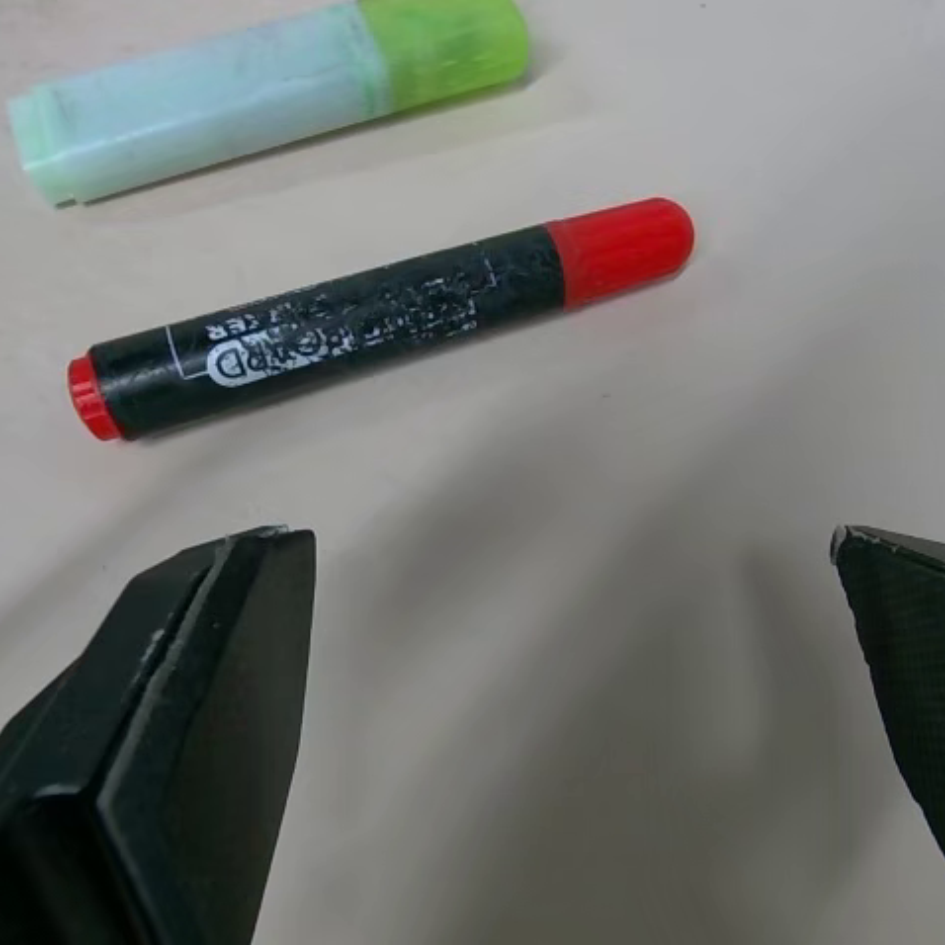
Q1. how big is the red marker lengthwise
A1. 11.9cm

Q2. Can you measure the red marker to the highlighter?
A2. 6.0cm

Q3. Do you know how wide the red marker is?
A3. 1.8cm

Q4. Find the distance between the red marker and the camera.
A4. 13.9cm

